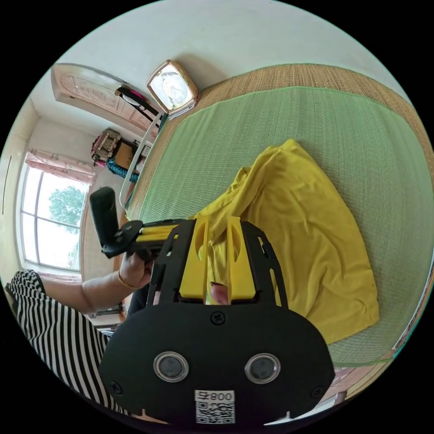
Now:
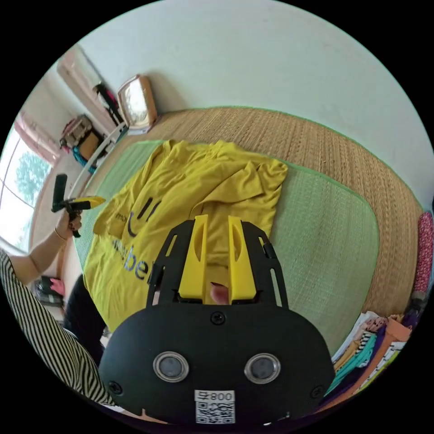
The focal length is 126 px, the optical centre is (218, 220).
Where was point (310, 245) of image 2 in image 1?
out of view
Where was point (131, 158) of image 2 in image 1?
[190, 127]
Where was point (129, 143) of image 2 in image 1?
[177, 123]
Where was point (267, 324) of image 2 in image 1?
on the gripper
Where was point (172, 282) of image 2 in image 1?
on the gripper
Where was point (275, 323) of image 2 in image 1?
on the gripper
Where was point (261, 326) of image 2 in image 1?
on the gripper
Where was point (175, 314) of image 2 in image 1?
on the gripper
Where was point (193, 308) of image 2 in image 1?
on the gripper
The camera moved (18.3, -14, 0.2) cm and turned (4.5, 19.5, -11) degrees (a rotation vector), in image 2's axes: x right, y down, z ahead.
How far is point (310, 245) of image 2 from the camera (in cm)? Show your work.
Match in image 1: out of view, so can't triangulate
Estimated depth ≈ 19.2 cm
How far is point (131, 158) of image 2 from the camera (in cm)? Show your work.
Match in image 1: (190, 127)
Lens distortion: too large to triangulate
Estimated depth ≈ 45.0 cm
